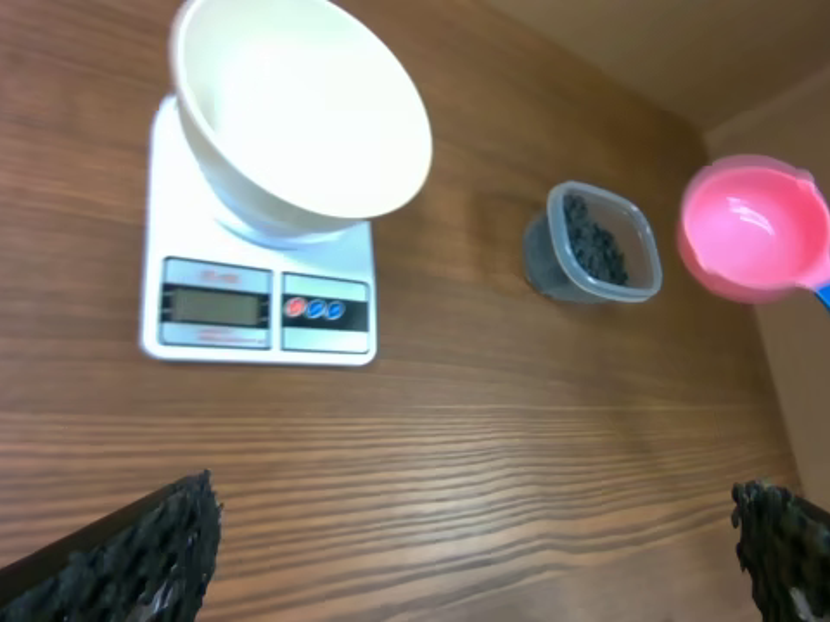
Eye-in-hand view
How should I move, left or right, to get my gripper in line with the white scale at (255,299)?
Left.
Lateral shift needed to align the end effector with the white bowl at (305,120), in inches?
Left: 5.4 in.
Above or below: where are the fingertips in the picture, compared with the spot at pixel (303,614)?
Above.
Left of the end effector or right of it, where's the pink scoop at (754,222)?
Right.
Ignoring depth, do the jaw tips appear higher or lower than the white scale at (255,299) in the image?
Lower.
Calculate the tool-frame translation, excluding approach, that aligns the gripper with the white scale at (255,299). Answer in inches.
Left: 6.1 in / down: 3.2 in.
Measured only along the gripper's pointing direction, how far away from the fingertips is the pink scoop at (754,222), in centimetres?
22.2 cm.
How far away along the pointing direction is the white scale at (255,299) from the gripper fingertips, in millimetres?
263 mm.
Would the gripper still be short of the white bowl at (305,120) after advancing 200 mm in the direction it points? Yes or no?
Yes.
